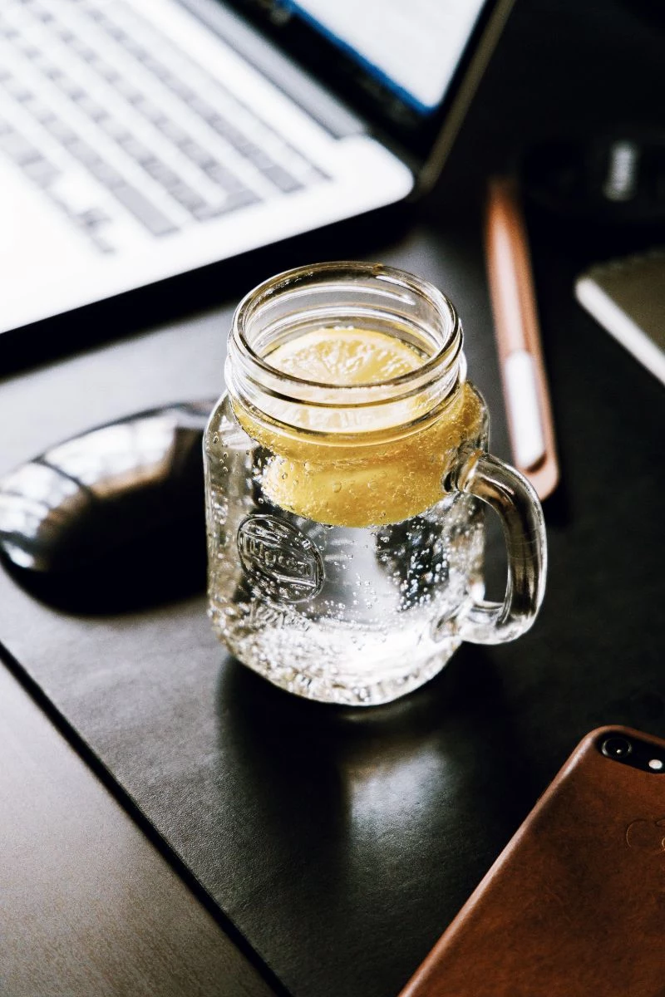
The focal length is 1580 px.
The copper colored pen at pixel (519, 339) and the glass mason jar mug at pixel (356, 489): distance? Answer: 20.9 centimetres
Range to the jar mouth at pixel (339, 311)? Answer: 50.8 centimetres
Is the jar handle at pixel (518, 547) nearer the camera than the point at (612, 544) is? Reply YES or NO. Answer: YES
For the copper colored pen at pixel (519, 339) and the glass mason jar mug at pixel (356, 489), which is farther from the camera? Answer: the copper colored pen
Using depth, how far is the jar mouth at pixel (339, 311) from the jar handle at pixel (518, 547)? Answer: 9.6 centimetres
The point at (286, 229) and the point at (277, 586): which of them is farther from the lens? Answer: the point at (286, 229)
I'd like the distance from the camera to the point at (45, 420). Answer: 61.5 centimetres
